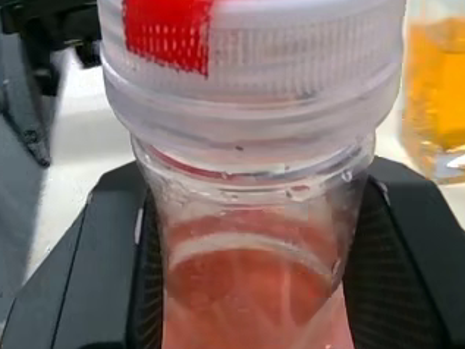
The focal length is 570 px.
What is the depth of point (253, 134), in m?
0.064
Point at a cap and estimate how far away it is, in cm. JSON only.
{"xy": [302, 30], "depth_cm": 6.0}
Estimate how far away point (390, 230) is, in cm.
7.0
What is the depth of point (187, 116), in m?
0.065
